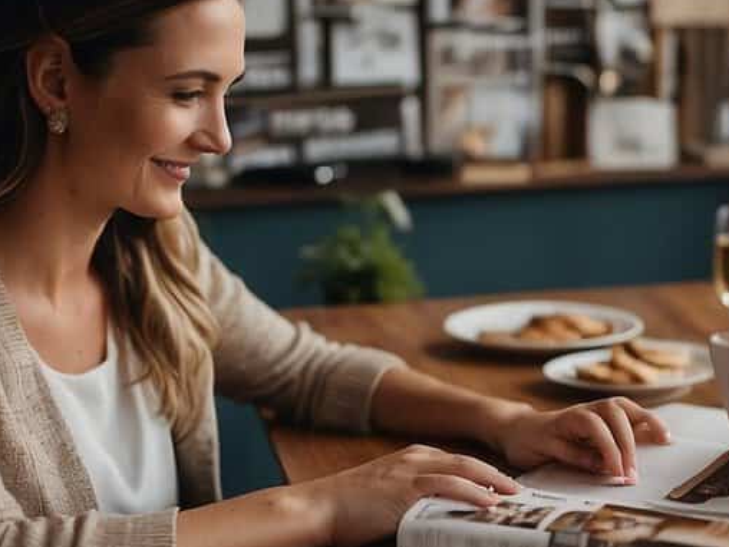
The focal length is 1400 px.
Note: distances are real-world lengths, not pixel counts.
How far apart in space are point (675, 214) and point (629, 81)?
0.37m

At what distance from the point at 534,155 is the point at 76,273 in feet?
6.68

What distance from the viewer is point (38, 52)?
1.39 m

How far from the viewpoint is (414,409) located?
153 cm

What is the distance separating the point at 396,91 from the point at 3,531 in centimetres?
233

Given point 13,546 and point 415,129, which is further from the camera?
point 415,129

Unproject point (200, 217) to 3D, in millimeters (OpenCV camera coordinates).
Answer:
(-372, -127, 3232)

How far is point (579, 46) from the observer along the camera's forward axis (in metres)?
3.41

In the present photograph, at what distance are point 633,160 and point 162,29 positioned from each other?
7.43ft

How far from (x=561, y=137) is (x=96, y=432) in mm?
2145

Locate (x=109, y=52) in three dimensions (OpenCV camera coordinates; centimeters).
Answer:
(-24, -21, 136)

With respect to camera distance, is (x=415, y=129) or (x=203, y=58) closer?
(x=203, y=58)

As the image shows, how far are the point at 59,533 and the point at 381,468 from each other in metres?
0.27

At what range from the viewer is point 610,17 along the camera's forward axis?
3.40 meters

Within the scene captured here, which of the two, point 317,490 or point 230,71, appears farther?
point 230,71

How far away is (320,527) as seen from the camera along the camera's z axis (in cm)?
116

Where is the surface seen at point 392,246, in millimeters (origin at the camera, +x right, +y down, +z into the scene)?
(66, -62, 3228)

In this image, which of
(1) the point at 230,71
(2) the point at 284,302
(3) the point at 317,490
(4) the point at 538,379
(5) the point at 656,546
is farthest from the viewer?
(2) the point at 284,302

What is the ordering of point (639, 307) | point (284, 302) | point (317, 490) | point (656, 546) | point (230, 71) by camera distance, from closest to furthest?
point (656, 546), point (317, 490), point (230, 71), point (639, 307), point (284, 302)

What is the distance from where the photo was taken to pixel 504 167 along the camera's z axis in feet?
11.1

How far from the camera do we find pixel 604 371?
5.42 feet

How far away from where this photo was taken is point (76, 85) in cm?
139

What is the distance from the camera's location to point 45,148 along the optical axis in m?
1.45
